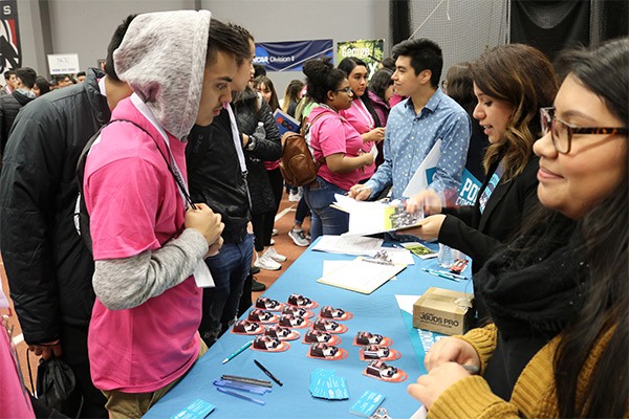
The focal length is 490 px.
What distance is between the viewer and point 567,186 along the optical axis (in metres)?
0.77

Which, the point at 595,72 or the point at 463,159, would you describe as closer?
the point at 595,72

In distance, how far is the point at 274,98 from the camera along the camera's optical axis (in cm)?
548

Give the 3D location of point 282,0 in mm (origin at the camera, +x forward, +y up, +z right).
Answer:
(10188, 4318, -660)

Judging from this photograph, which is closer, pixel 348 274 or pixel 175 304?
pixel 175 304

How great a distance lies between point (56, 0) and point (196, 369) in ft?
41.4

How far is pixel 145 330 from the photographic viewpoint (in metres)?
1.27

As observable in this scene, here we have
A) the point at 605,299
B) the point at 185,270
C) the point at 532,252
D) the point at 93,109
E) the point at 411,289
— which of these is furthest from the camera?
the point at 411,289

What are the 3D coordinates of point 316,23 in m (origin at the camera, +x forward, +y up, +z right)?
(10.02, 3.78, 0.03)

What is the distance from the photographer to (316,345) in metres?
1.50

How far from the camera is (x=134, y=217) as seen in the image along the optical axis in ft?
3.63

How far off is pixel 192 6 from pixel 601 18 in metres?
7.73

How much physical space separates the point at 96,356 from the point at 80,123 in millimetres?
759

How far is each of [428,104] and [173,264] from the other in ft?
5.99

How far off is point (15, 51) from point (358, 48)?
8.02 m

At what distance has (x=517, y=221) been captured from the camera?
1418mm

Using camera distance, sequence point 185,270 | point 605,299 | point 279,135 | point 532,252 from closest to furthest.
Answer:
point 605,299 → point 532,252 → point 185,270 → point 279,135

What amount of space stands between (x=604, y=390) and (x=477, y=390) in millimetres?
231

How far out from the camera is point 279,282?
2043 mm

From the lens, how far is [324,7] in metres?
9.88

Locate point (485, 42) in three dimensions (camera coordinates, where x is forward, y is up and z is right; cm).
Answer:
(784, 266, 272)

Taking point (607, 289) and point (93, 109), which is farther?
point (93, 109)

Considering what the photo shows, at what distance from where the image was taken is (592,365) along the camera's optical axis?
0.70 metres
